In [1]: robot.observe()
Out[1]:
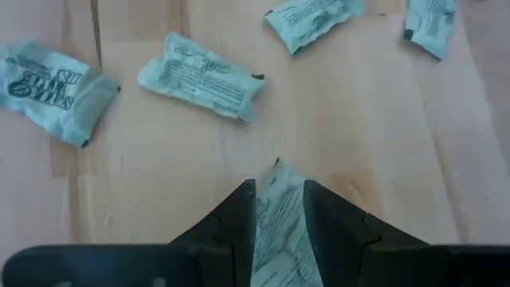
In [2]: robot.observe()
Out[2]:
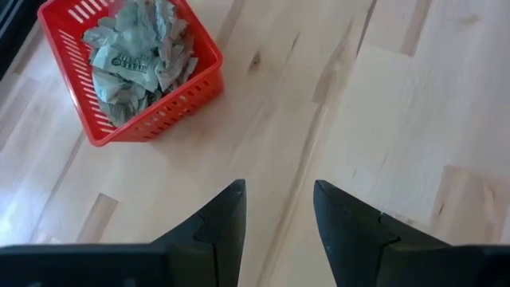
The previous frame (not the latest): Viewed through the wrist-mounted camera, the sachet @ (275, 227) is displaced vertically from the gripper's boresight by 2.2 cm down.
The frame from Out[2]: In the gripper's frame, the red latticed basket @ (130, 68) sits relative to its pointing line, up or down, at 4.3 cm up.
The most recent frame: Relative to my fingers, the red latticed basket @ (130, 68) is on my left.
